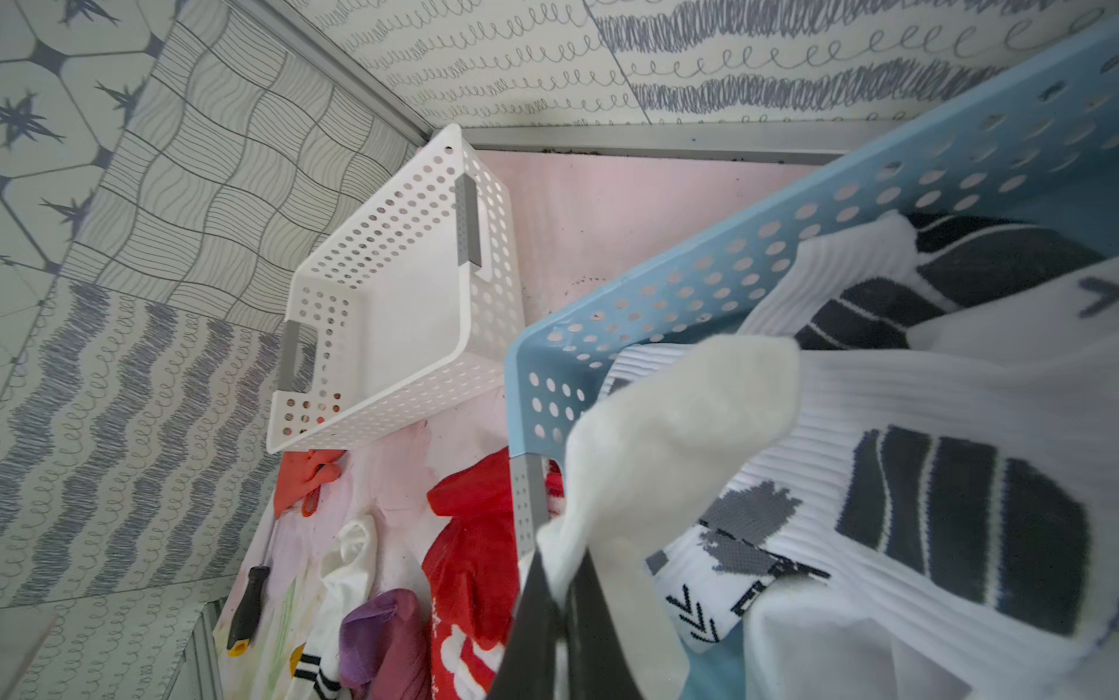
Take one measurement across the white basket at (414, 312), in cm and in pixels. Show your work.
Physical span ≈ 32.1 cm
Opposite edges: (268, 449), (511, 217)
Span in pixels = sqrt((511 - 268)^2 + (449 - 217)^2) = 336 px
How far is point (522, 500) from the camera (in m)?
0.193
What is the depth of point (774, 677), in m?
0.166
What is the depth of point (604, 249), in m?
0.311
